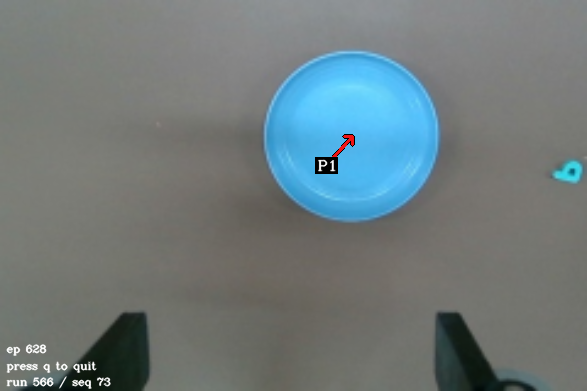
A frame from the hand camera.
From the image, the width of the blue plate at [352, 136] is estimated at 198 mm.
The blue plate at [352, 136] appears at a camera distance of 568 mm.
